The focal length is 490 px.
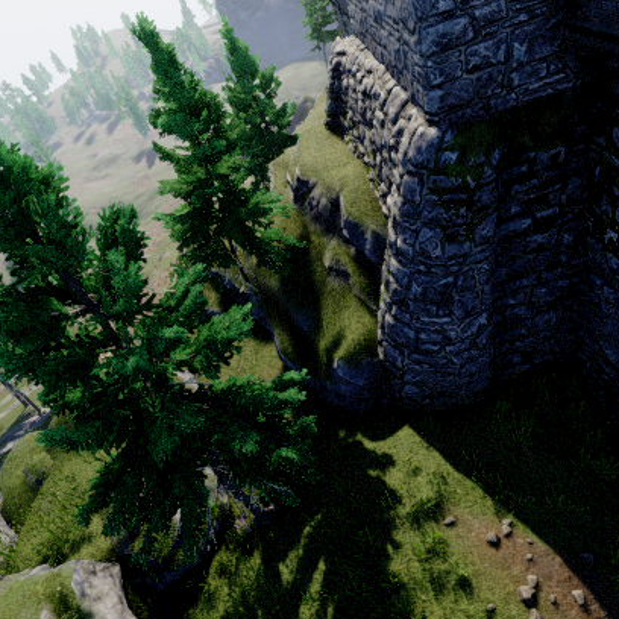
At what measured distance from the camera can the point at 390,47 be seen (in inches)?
508

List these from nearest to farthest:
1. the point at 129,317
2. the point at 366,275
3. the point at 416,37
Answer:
1. the point at 129,317
2. the point at 416,37
3. the point at 366,275

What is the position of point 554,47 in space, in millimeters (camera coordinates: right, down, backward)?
(5112, -5487, -10429)

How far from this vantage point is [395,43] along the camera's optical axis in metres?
12.2

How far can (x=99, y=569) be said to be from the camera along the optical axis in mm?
13353

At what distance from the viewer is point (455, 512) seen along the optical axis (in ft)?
39.8

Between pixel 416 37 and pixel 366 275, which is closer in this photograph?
pixel 416 37

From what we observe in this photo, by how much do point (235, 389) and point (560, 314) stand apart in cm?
995

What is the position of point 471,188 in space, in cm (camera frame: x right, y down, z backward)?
(365, -274, -1120)

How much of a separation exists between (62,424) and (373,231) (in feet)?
49.8

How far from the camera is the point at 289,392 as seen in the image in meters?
10.5

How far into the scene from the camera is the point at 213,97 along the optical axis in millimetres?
14964

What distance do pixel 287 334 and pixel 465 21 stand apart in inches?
436

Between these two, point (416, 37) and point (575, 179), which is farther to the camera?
point (575, 179)

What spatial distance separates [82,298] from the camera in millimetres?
8410

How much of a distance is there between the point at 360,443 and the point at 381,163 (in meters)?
8.51

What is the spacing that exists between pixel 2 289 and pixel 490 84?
10382mm

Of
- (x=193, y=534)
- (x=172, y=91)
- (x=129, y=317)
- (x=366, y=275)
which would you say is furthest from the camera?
(x=366, y=275)

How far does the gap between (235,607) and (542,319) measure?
451 inches

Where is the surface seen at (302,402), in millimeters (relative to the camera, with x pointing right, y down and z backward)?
(-277, 3398, -17703)

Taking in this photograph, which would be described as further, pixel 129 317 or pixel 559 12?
pixel 559 12

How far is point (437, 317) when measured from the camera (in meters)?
12.9

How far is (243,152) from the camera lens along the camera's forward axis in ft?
113
